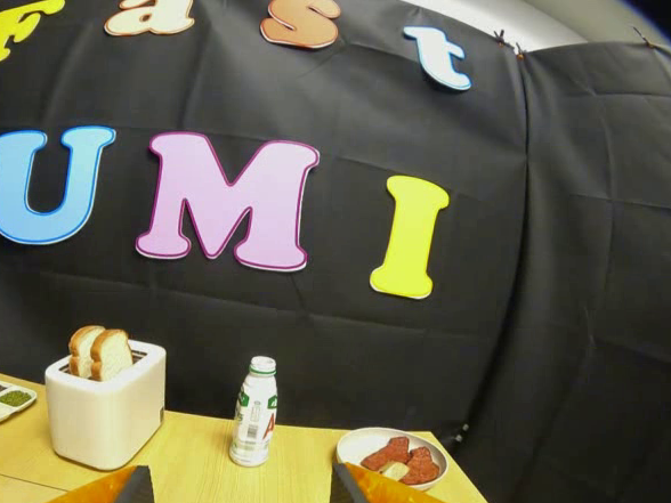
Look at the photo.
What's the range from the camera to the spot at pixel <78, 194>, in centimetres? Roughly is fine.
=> Roughly 64 centimetres from the viewpoint.
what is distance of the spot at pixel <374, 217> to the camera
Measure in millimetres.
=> Roughly 832 millimetres from the viewpoint.
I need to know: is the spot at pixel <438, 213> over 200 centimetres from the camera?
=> Nope
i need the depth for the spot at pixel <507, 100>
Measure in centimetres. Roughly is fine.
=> Its depth is about 100 centimetres.
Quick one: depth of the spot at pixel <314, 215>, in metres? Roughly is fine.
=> Depth: 0.79 metres.
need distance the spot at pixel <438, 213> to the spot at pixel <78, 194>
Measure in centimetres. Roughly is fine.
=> Roughly 83 centimetres in a straight line.
